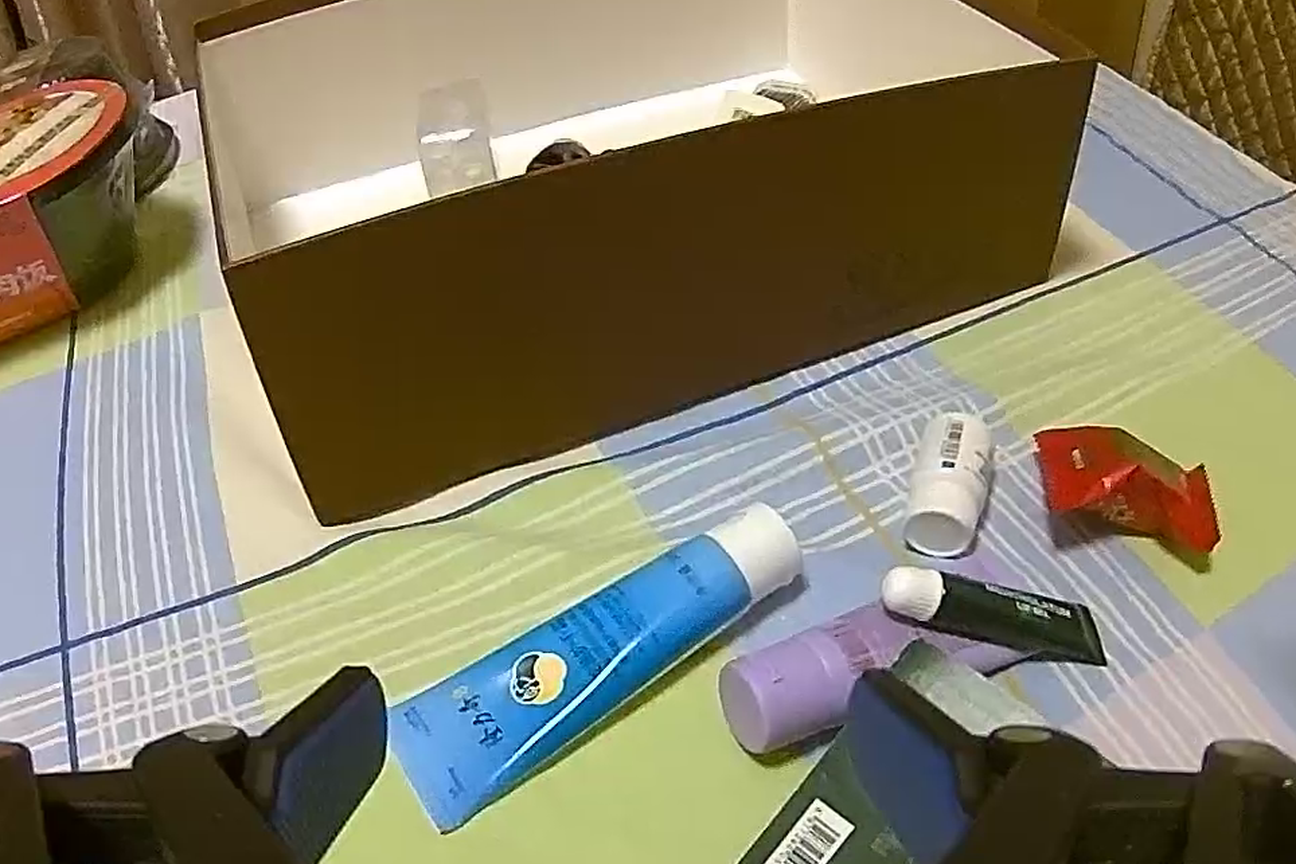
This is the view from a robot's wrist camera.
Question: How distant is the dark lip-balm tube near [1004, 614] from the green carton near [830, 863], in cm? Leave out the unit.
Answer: 9.3

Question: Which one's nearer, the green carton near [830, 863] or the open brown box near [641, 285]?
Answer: green carton

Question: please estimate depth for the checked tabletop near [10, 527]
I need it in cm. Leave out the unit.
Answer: 36.0

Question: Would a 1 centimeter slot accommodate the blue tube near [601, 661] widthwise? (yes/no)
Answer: no

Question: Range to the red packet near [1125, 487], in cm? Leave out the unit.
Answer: 30.9

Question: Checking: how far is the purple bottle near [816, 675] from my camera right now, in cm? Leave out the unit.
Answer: 26.8

